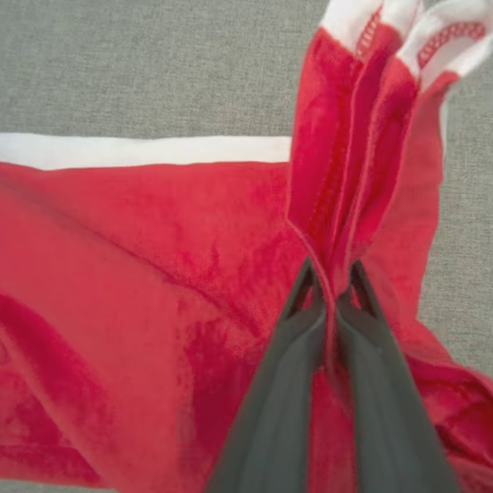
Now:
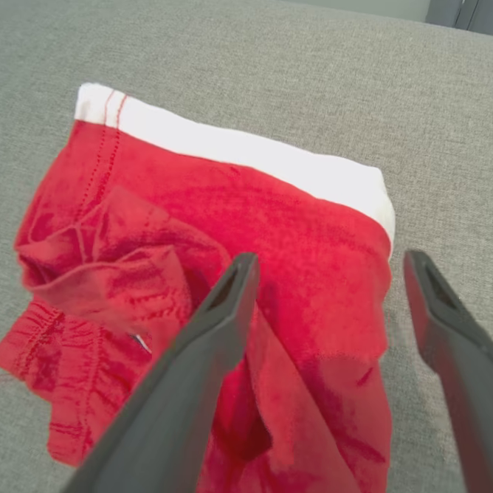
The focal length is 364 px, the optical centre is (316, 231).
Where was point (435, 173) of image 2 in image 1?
[268, 73]
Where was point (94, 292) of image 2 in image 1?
moved
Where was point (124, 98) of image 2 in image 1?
moved
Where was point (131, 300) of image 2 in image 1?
moved
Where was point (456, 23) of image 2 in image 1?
out of view
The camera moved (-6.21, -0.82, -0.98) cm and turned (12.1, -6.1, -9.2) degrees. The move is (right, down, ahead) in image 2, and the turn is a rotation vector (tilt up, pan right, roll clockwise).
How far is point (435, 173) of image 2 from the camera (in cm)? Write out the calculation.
In image 1: (268, 73)
Lens distortion: small
With the camera's turn undone = (268, 73) rotated by (-12.1, 6.1, 9.2) degrees = (327, 156)
Parallax in x = 327 - 435 = -108 px
Pixels from centre = 327 - 316 = 11 px
Depth = (focal length × move right - pixels from centre × move ahead) / parallax = (364 × (-6.21) - 11 × (-0.98)) / (-108) = (-2260.44 - (-10.78)) / (-108) = -2249.66 / (-108) = 20.8 cm
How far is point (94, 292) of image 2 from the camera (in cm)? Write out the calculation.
In image 1: it moved, so can't triangulate
Depth by eye ≈ 10.4 cm
